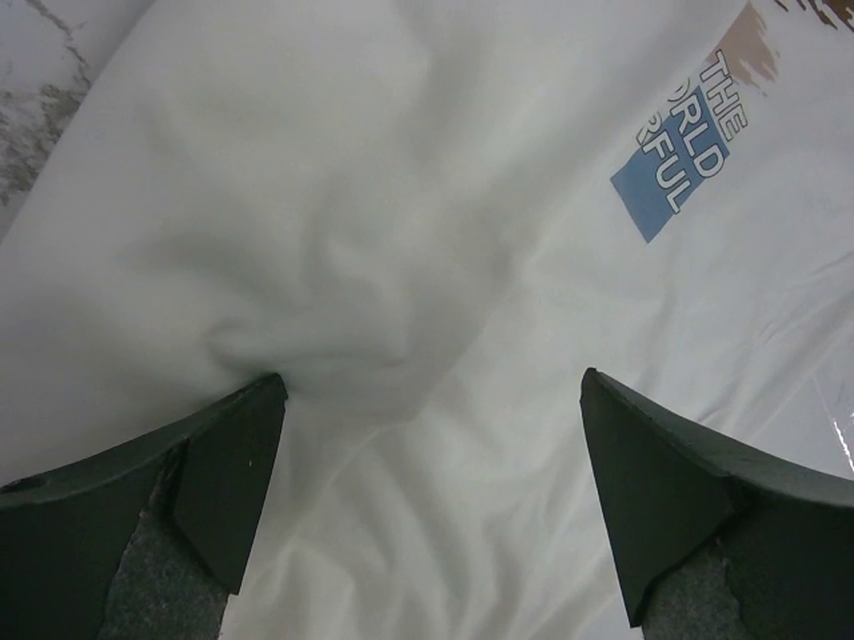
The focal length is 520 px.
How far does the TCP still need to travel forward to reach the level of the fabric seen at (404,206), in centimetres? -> 4.2
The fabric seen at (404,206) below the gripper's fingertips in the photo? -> no
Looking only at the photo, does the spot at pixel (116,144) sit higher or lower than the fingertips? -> higher
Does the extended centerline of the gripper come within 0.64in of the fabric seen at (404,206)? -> no
